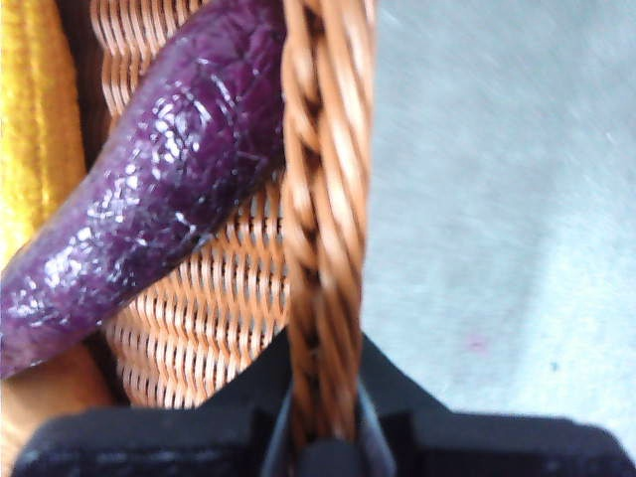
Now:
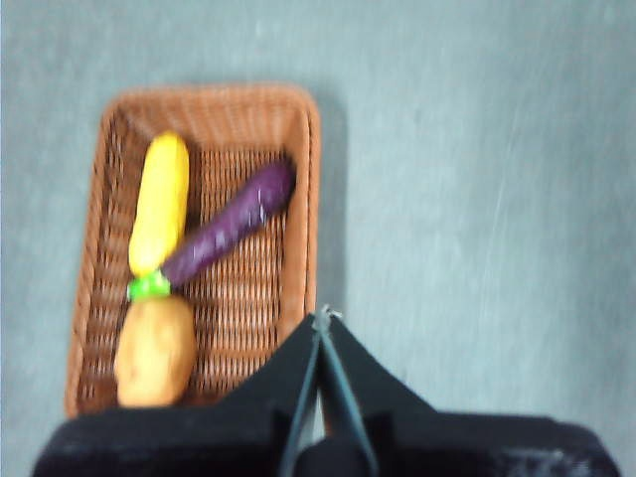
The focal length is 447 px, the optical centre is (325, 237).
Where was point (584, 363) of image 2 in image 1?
out of view
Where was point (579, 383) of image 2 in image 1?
out of view
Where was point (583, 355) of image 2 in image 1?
out of view
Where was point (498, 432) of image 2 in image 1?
on the gripper
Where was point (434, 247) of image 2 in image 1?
out of view
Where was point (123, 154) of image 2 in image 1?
out of view
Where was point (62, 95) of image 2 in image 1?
out of view
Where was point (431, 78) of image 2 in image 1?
out of view
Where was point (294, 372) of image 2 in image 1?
on the gripper
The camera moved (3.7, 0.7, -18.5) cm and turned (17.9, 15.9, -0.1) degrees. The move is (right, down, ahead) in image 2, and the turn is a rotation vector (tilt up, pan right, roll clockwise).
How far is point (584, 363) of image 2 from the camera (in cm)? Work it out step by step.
Match in image 1: out of view, so can't triangulate
Depth ≈ 38.5 cm
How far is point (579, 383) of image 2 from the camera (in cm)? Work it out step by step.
Match in image 1: out of view, so can't triangulate
Depth ≈ 38.2 cm
